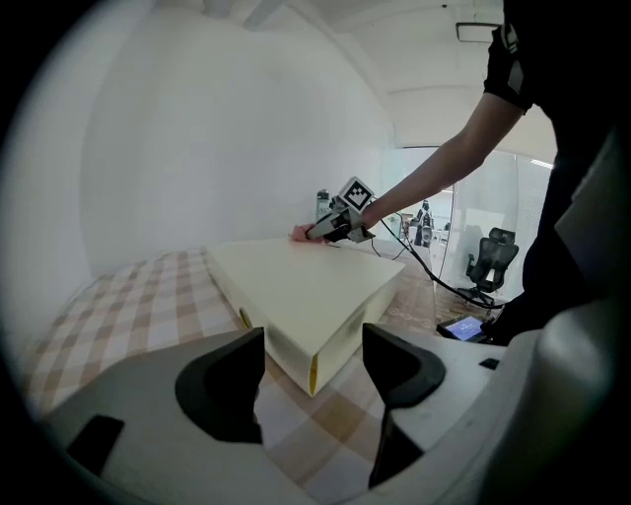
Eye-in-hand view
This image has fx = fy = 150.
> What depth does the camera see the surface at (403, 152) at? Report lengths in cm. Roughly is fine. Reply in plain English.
From where the picture was taken, the surface at (403, 152) is about 206 cm away.
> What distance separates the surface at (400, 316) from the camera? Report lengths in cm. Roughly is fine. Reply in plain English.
Seen from the camera, the surface at (400, 316) lies at a depth of 20 cm.
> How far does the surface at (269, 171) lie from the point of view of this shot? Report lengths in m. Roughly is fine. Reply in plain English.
The camera sees the surface at (269, 171) at a depth of 0.60 m.
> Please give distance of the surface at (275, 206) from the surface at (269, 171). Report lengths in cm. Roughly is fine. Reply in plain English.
The distance of the surface at (275, 206) from the surface at (269, 171) is about 16 cm.
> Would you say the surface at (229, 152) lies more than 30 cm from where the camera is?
yes
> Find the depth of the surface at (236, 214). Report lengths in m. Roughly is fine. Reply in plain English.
The surface at (236, 214) is at a depth of 0.54 m.
